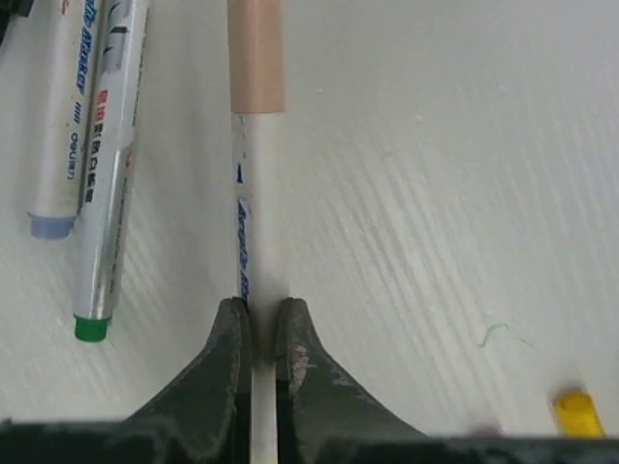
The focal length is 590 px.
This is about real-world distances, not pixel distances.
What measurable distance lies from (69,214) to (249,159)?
58mm

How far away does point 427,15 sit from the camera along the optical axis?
0.550 feet

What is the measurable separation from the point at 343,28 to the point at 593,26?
0.245ft

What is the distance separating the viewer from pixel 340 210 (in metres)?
0.174

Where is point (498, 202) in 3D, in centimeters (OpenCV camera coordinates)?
(5.7, -0.9, 18.2)

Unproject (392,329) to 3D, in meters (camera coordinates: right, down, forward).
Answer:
(0.025, 0.030, 0.184)

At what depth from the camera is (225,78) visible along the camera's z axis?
0.161 metres

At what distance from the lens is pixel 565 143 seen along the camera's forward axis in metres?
0.182

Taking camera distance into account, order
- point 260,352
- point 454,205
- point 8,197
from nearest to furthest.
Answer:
point 260,352 → point 8,197 → point 454,205

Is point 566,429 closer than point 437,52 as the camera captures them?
No

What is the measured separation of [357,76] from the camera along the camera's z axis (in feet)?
0.549

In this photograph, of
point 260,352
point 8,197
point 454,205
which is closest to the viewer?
point 260,352

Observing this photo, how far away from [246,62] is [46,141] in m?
0.060

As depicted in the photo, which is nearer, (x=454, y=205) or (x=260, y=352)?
(x=260, y=352)

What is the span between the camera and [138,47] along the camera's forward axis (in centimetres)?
14.8

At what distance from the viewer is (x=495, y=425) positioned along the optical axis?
0.645 ft

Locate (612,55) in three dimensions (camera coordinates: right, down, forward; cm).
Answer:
(8.9, -5.2, 17.9)

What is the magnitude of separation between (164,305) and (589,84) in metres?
0.141

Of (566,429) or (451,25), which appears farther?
(566,429)

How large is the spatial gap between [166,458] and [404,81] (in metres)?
0.151

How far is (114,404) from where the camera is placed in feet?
0.571

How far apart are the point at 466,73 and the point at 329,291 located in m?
0.075

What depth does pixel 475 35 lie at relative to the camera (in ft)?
0.561
